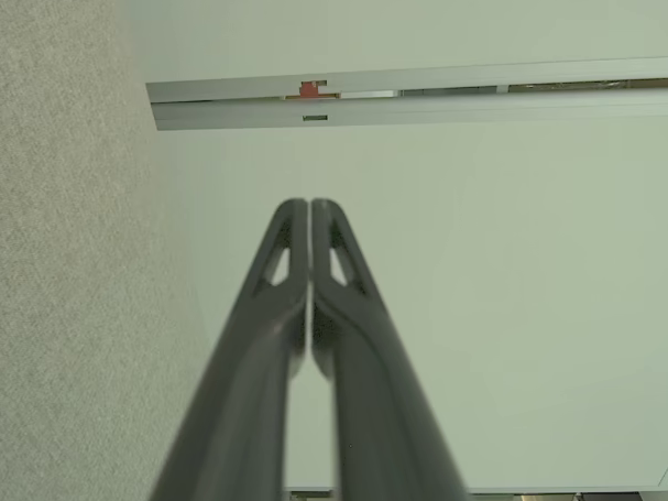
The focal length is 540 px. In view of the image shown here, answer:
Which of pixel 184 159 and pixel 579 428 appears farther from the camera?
pixel 579 428

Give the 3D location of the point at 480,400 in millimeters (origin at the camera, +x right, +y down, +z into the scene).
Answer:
(283, 289, 1114)

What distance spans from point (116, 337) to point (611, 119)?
70.7 cm

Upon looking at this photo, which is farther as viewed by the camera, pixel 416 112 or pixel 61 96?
pixel 416 112

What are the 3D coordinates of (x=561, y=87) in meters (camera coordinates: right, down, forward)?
(0.306, -0.221, 0.727)

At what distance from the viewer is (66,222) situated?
0.267 meters

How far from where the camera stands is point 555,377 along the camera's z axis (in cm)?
107.5

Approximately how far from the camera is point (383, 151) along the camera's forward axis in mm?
777

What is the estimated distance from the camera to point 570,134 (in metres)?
0.766

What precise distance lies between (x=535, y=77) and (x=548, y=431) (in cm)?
77.4

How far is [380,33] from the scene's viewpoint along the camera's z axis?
67.0 centimetres

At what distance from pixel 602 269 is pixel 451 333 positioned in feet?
0.885

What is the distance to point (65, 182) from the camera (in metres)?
0.264

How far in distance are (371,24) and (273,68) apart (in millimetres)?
140

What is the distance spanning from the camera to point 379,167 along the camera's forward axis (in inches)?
31.24

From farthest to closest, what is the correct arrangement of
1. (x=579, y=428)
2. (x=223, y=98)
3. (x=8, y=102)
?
(x=579, y=428) → (x=223, y=98) → (x=8, y=102)

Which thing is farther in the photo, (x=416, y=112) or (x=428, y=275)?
(x=428, y=275)

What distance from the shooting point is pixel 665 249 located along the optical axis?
88.9 cm

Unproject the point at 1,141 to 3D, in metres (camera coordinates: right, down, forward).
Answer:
(-0.141, -0.046, 0.212)

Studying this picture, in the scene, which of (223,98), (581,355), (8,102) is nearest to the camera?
(8,102)

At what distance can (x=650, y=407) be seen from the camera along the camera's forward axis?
44.39 inches

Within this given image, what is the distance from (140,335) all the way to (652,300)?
89.0 cm

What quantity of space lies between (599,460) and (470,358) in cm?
44.4
